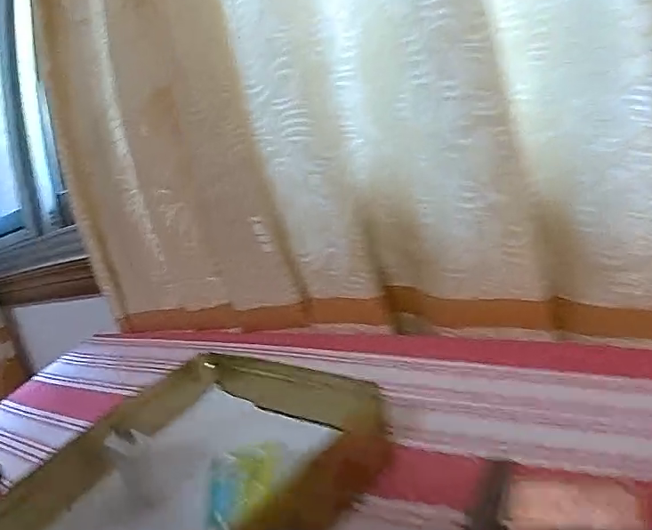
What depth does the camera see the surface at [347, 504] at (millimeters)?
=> ~298 millimeters
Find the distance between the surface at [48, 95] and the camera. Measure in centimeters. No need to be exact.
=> ~65 centimeters
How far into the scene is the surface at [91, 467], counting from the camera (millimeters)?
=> ~370 millimeters
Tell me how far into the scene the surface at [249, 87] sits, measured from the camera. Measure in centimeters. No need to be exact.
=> ~48 centimeters
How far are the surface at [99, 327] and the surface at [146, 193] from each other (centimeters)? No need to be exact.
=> ~35 centimeters
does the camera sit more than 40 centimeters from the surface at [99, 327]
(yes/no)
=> yes
